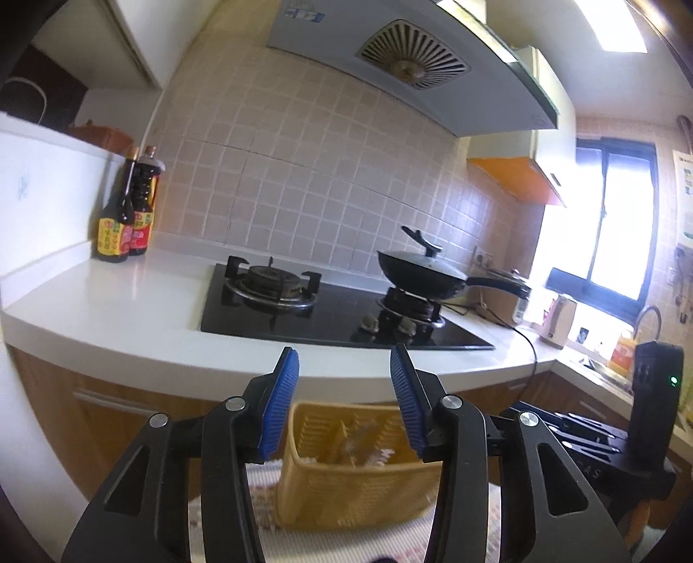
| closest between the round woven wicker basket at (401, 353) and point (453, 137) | no round woven wicker basket in this image |
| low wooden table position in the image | not in this picture |
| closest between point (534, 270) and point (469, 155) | point (469, 155) |
